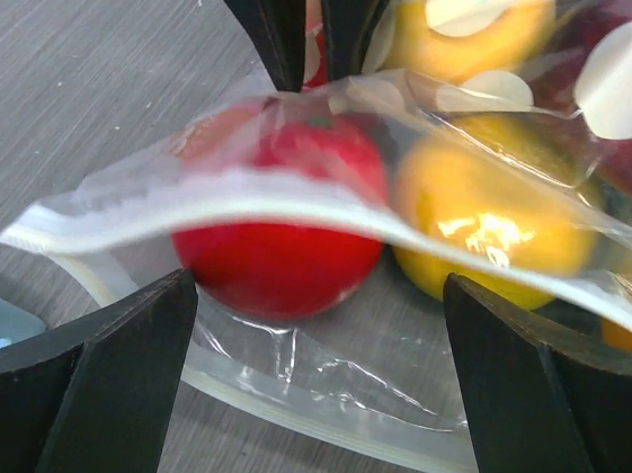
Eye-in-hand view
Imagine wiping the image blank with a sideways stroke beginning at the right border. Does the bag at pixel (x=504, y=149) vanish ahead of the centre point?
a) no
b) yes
b
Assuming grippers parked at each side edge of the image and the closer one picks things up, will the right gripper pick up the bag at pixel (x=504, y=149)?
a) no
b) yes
b
